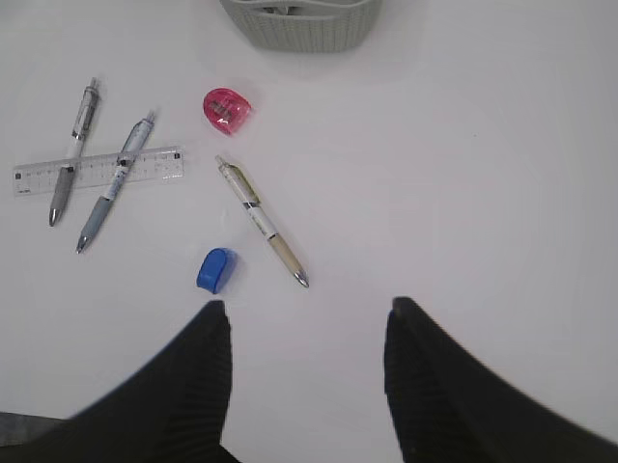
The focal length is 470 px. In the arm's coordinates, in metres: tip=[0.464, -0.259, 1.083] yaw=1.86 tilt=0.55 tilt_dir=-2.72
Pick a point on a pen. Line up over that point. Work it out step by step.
Pen: at (233, 174)
Spot straight below the gripper: (328, 281)
Offset right in the picture ≈ -0.086 m
Offset up in the picture ≈ 0.099 m
Picture right, in the arm's axes = (cos(yaw), sin(yaw)) = (cos(1.86), sin(1.86)) = (-0.285, 0.958)
Picture up, in the arm's axes = (-sin(yaw), cos(yaw)) = (-0.958, -0.285)
Move = offset right × picture right + offset up × picture up = -0.086 × (-0.285, 0.958) + 0.099 × (-0.958, -0.285) = (-0.070, -0.111) m
Goal = tip + move = (0.464, -0.259) + (-0.070, -0.111) = (0.394, -0.370) m
Distance to move = √((-0.070)² + (-0.111)²) = 0.131 m
Lined up before the move (within 0.02 m)? 0.131 ≥ 0.02, so no
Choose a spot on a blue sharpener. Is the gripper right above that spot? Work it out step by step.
Blue sharpener: at (219, 262)
Spot straight below the gripper: (328, 281)
Offset right in the picture ≈ -0.090 m
Offset up in the picture ≈ 0.017 m
Picture right, in the arm's axes = (cos(yaw), sin(yaw)) = (cos(1.86), sin(1.86)) = (-0.285, 0.958)
Picture up, in the arm's axes = (-sin(yaw), cos(yaw)) = (-0.958, -0.285)
Move = offset right × picture right + offset up × picture up = -0.090 × (-0.285, 0.958) + 0.017 × (-0.958, -0.285) = (0.009, -0.091) m
Goal = tip + move = (0.464, -0.259) + (0.009, -0.091) = (0.473, -0.350) m
Distance to move = √(0.009² + (-0.091)²) = 0.091 m
Lined up (within 0.02 m)? 0.091 ≥ 0.02, so no
